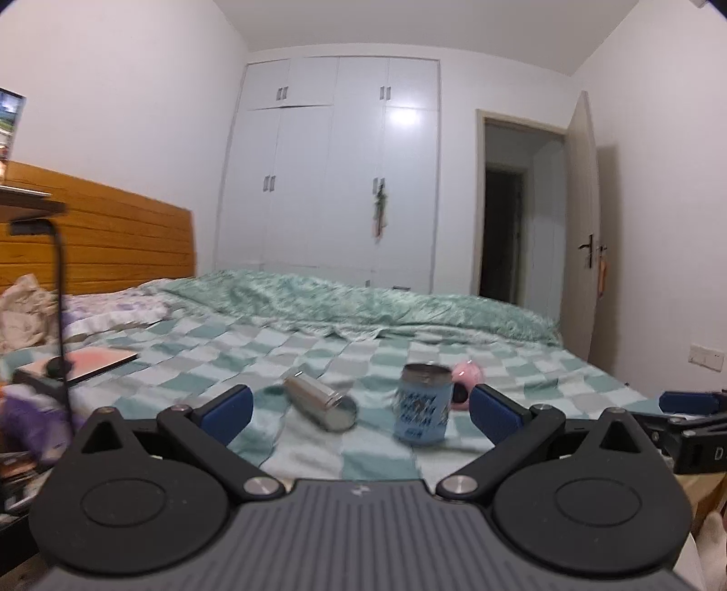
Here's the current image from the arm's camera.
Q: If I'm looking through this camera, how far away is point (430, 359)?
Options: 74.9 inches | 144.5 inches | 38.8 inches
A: 38.8 inches
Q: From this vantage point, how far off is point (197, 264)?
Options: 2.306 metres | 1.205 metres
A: 2.306 metres
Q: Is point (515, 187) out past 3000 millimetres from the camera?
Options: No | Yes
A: Yes
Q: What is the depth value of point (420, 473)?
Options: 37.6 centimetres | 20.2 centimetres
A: 37.6 centimetres
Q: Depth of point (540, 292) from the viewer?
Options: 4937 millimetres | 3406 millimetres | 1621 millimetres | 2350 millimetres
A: 3406 millimetres
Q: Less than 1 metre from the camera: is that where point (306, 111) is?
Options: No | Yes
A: No
